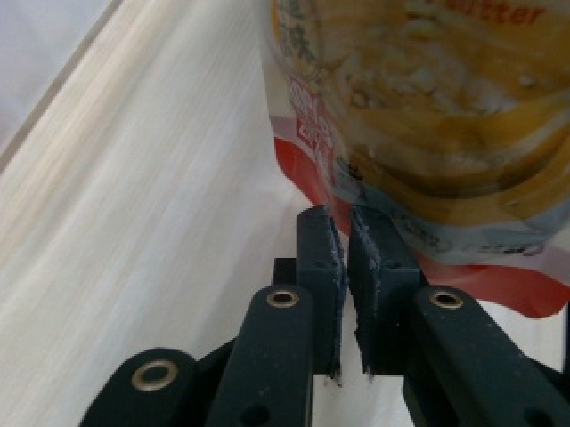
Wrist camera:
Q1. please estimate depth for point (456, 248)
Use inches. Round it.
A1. It's about 3in away.

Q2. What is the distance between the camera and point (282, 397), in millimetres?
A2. Depth: 47mm.

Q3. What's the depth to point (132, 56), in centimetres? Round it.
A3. Roughly 17cm.

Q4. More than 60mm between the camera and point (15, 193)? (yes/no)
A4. yes

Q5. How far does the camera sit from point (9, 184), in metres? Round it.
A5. I'd say 0.15m.

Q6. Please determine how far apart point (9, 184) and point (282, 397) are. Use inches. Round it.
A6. Best guess: 6in.

